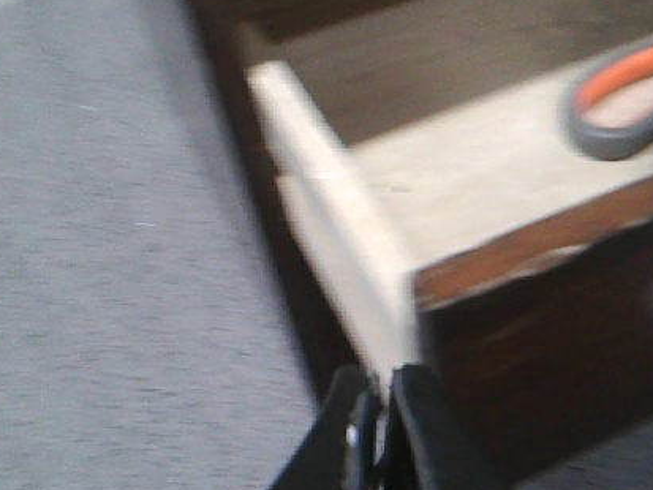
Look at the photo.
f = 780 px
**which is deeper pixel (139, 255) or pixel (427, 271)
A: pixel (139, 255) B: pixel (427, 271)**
A

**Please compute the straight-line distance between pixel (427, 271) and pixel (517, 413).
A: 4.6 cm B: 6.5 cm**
A

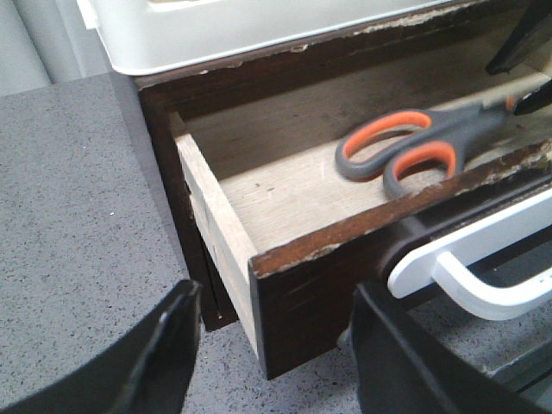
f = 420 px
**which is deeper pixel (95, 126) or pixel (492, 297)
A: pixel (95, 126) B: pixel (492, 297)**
A

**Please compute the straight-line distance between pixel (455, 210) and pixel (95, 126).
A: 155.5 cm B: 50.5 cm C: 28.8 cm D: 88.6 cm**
B

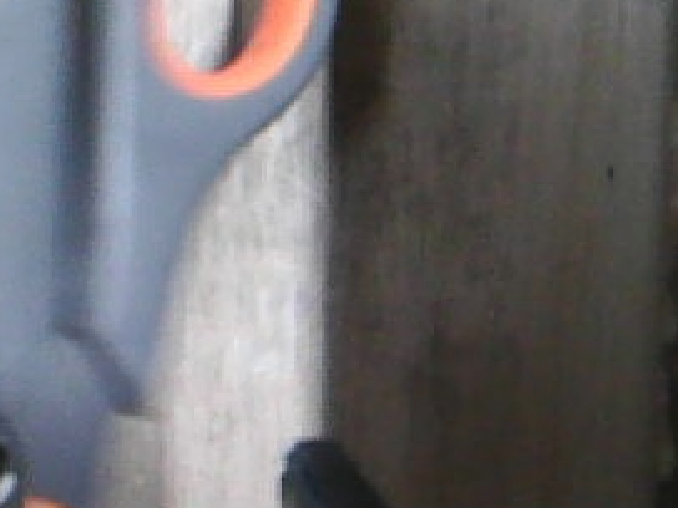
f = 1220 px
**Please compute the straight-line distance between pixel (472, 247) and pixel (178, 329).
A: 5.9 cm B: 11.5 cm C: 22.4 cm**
A

